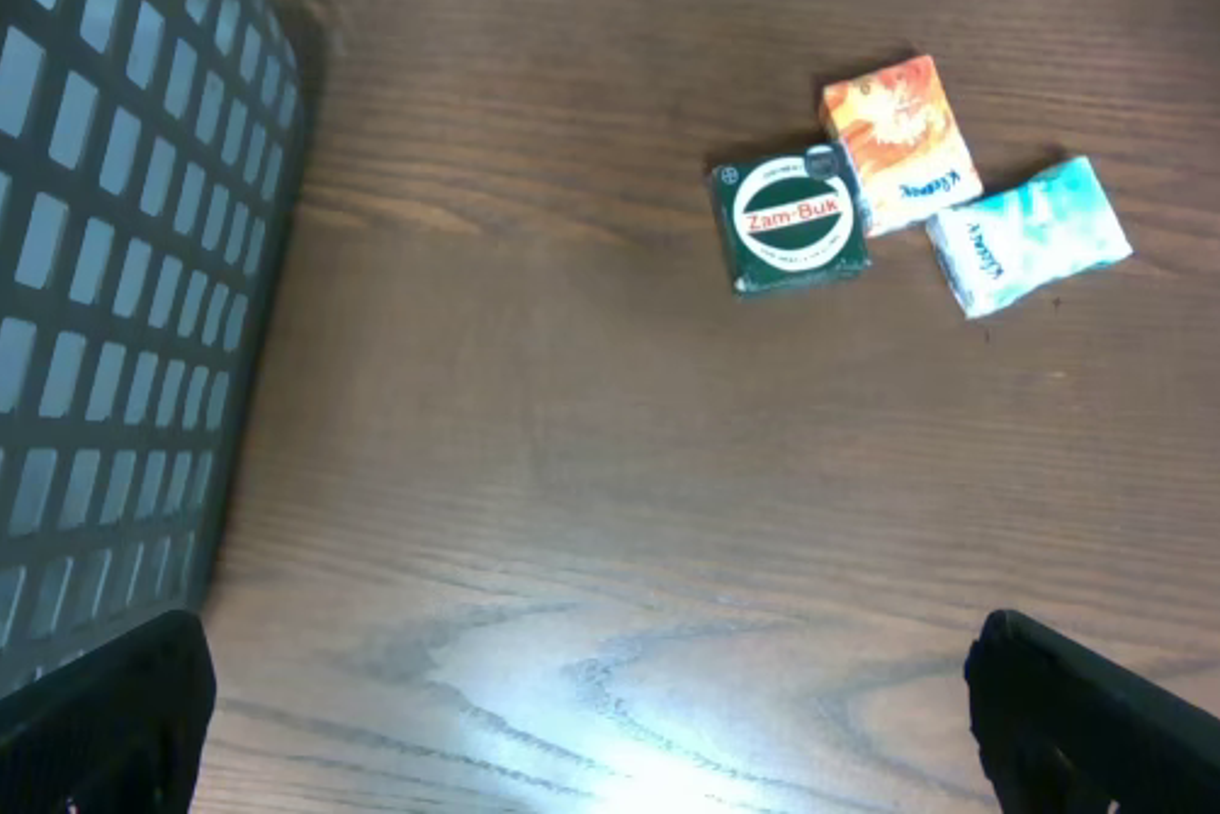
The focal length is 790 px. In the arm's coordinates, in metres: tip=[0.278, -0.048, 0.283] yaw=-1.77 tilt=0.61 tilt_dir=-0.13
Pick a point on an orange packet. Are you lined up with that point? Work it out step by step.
Orange packet: pixel (885, 108)
Going straight down, the gripper lands at: (606, 536)
Gap right in the image ~ 0.131 m
Gap up in the image ~ 0.202 m
Image right, in the arm's axes = (cos(yaw), sin(yaw)) = (cos(-1.77), sin(-1.77)) = (-0.198, -0.980)
Image up, in the arm's axes = (-sin(yaw), cos(yaw)) = (0.980, -0.198)
Move = gap right * image right + gap up * image up = 0.131 * (-0.198, -0.980) + 0.202 * (0.980, -0.198) = (0.172, -0.168) m
Goal = tip + move = (0.278, -0.048) + (0.172, -0.168) = (0.450, -0.216) m
Distance to move = sqrt(0.172**2 + (-0.168)**2) = 0.240 m
Lined up (within 0.02 m)? 0.240 >= 0.02, so no
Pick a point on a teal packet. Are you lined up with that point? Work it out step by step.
Teal packet: pixel (1031, 234)
Going straight down, the gripper lands at: (606, 536)
Gap right in the image ~ 0.192 m
Gap up in the image ~ 0.138 m
Image right, in the arm's axes = (cos(yaw), sin(yaw)) = (cos(-1.77), sin(-1.77)) = (-0.198, -0.980)
Image up, in the arm's axes = (-sin(yaw), cos(yaw)) = (0.980, -0.198)
Move = gap right * image right + gap up * image up = 0.192 * (-0.198, -0.980) + 0.138 * (0.980, -0.198) = (0.097, -0.215) m
Goal = tip + move = (0.278, -0.048) + (0.097, -0.215) = (0.375, -0.263) m
Distance to move = sqrt(0.097**2 + (-0.215)**2) = 0.236 m
Lined up (within 0.02 m)? 0.236 >= 0.02, so no
